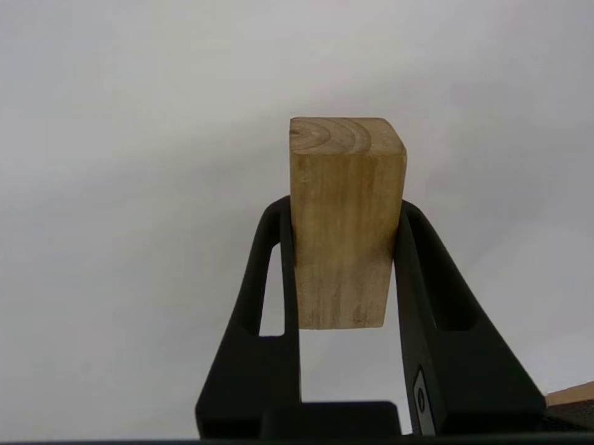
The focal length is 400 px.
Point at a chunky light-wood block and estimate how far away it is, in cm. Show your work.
Location: (366, 196)
Endpoints: (292, 223), (397, 223)
Span in pixels = 397 - 292 = 105 px
Physical span ≈ 2.9 cm
Depth = focal length × physical span / span in pixels = 400 × 2.9 / 105 = 11.0 cm
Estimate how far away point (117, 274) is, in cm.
25.2
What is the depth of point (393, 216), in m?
0.109
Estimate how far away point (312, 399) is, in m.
0.292
